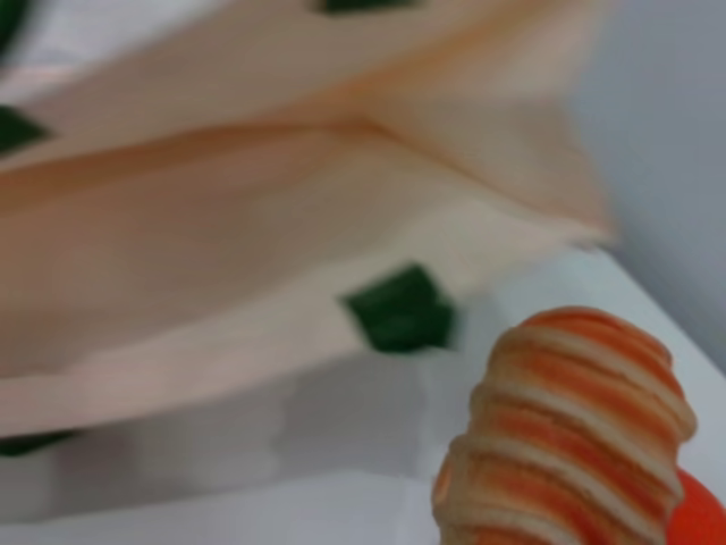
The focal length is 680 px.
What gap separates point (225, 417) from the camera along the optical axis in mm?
322

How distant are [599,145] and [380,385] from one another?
0.784 ft

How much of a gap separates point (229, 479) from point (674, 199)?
31.7 cm

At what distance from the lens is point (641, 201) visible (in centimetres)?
45.4

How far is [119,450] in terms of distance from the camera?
1.003 feet

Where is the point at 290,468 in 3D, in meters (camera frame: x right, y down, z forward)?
(-0.036, 0.089, 0.315)

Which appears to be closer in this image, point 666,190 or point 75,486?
point 75,486

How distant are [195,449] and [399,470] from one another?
0.094 metres

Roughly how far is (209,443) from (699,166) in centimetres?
32.2

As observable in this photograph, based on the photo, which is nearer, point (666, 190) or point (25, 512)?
point (25, 512)

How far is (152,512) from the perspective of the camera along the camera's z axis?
294mm

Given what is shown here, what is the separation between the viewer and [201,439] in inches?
12.37

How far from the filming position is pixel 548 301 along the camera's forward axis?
40.0 centimetres

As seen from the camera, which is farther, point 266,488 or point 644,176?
point 644,176

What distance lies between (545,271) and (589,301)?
0.031 meters

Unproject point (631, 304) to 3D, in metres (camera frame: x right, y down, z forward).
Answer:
(0.156, 0.018, 0.415)

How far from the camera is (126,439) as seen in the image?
1.013ft

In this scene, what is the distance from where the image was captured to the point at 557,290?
40.7cm

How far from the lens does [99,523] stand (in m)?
0.288

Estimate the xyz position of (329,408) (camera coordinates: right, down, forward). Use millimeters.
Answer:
(-20, 65, 334)
